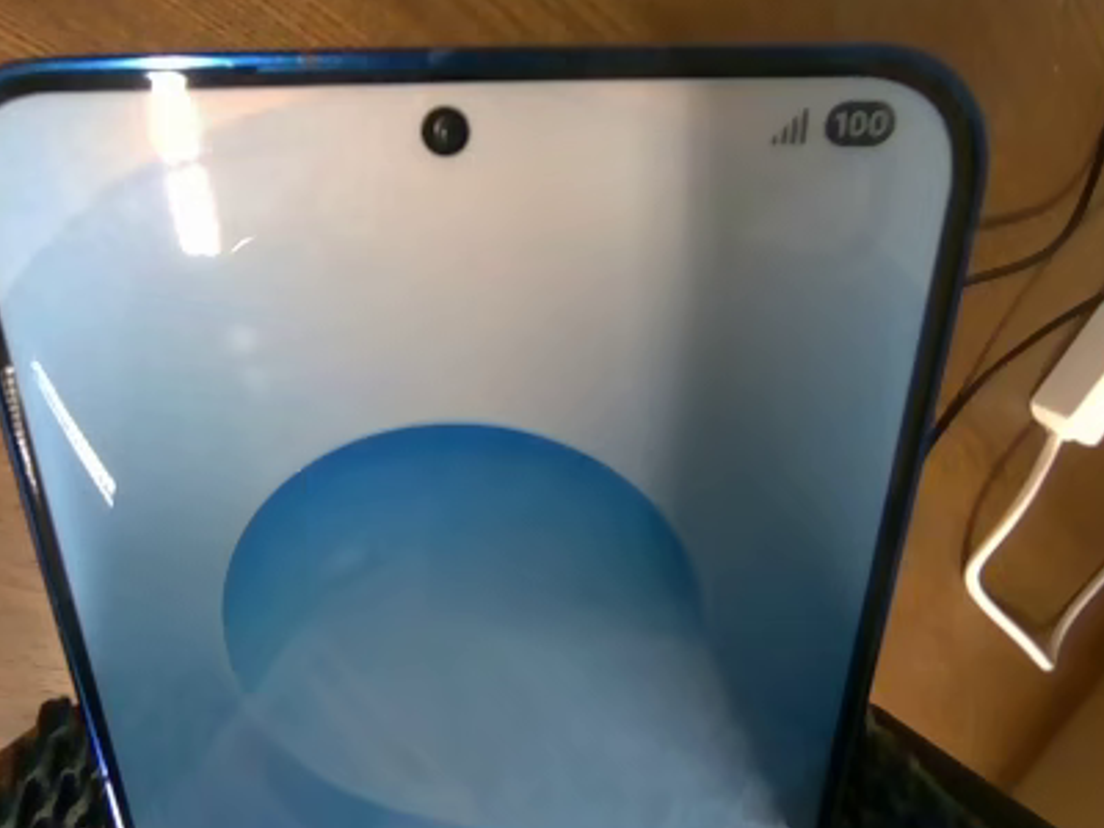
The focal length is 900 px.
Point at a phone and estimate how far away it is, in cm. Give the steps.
Pixel: (462, 327)
Endpoints: (24, 498), (912, 488)
Apparent span = √((912 − 24)² + (498 − 488)²) = 888 px
True span ≈ 7.5 cm
Depth = focal length × true span ÷ apparent span = 900 × 7.5 ÷ 888 = 7.6 cm
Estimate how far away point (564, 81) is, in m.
0.06
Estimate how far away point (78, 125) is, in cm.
6.5
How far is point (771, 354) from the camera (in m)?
0.07
